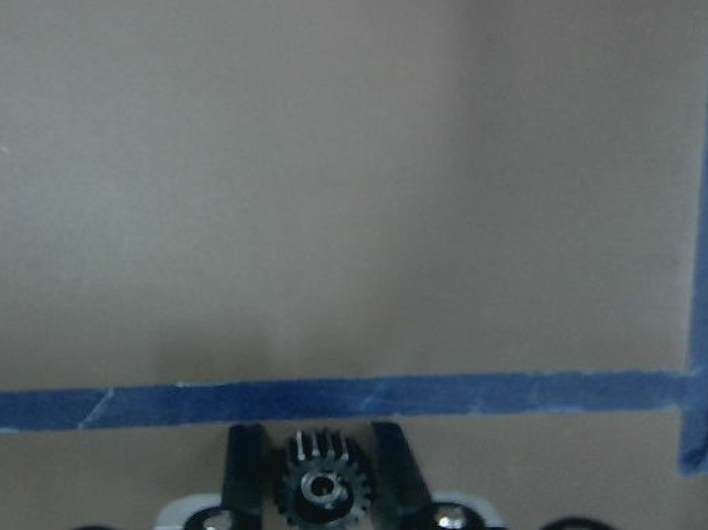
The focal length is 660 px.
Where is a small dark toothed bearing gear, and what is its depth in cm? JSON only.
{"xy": [323, 488], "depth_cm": 14.8}
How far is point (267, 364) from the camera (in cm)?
15.0
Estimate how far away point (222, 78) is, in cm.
13.9
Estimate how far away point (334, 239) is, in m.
0.14
